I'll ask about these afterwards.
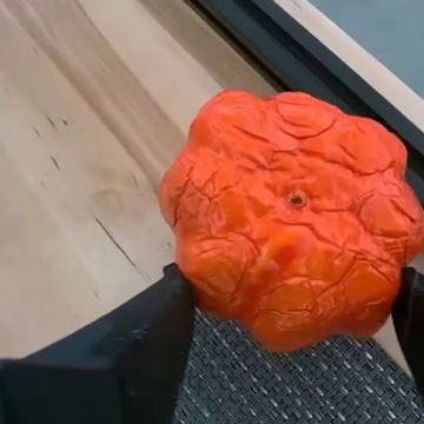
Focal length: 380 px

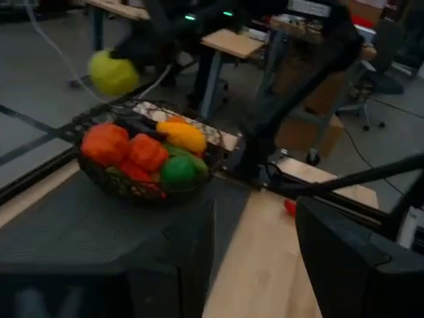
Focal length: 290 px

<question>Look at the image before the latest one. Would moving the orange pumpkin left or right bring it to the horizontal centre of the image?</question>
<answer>Left.</answer>
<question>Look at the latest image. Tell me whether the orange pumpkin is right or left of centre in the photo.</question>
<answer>Left.</answer>
